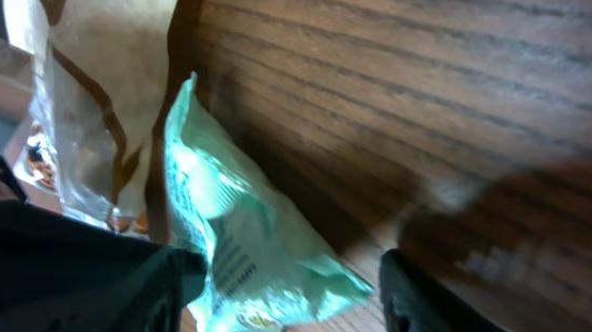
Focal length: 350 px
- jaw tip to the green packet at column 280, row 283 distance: 7 mm
